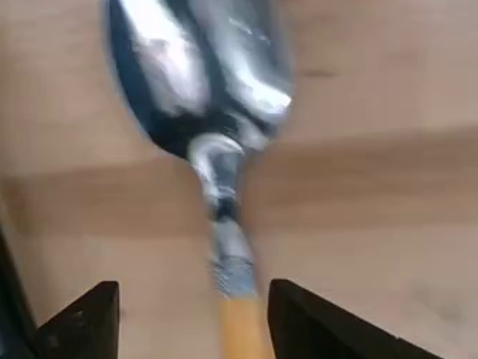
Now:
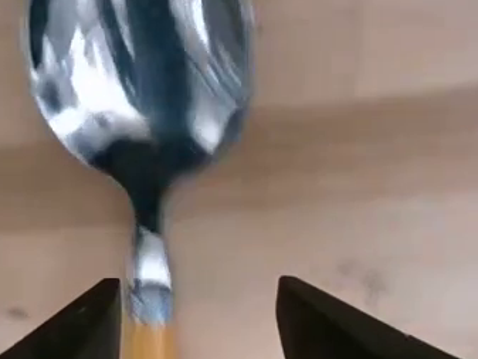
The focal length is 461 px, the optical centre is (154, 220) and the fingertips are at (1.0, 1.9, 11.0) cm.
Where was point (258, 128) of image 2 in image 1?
[333, 156]
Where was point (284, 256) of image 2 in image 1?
[357, 276]
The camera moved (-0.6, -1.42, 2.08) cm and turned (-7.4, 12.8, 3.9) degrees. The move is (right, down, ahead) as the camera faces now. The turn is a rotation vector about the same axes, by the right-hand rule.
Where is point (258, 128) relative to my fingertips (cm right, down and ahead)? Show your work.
In image 1: (333, 156)
Lens distortion: small
With the camera's turn undone = (333, 156) rotated by (7.4, -12.8, -3.9) degrees = (219, 91)
Parallax in x = 219 - 258 = -39 px
Pixels from centre = 219 - 154 = 65 px
Depth = (focal length * move right - pixels from centre * move ahead) / parallax = (461 * (-0.6) - 65 * 2.08) / (-39) = (-276.6 - 135.2) / (-39) = -411.8 / (-39) = 10.6 cm
Right of the camera = (x - centre x) * depth / focal length = (258 - 154) * 10.6 / 461 = 2.4 cm
Down from the camera = (y - centre y) * depth / focal length = (128 - 220) * 10.6 / 461 = -2.1 cm
Offset = (right, down, depth) - fingertips = (2.4, -2.1, 10.6) - (1.0, 1.9, 11.0) = (1.4, -4.0, -0.4) cm
Would the fingertips close on that exact spot? no
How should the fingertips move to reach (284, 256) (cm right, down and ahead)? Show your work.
In image 1: (357, 276)
Lens distortion: small
With the camera's turn undone = (357, 276) rotated by (7.4, -12.8, -3.9) degrees = (244, 205)
Parallax in y = 205 - 256 = -51 px
Pixels from centre = 205 - 220 = -15 px
Depth = (focal length * move down - pixels from centre * move ahead) / parallax = (461 * (-1.42) - (-15) * 2.08) / (-51) = (-654.62 - (-31.2)) / (-51) = -623.42 / (-51) = 12.2 cm
Right of the camera = (x - centre x) * depth / focal length = (284 - 154) * 12.2 / 461 = 3.4 cm
Down from the camera = (y - centre y) * depth / focal length = (256 - 220) * 12.2 / 461 = 1.0 cm
Offset = (right, down, depth) - fingertips = (3.4, 1.0, 12.2) - (1.0, 1.9, 11.0) = (2.4, -0.9, 1.2) cm
Would the fingertips close on that exact spot? no
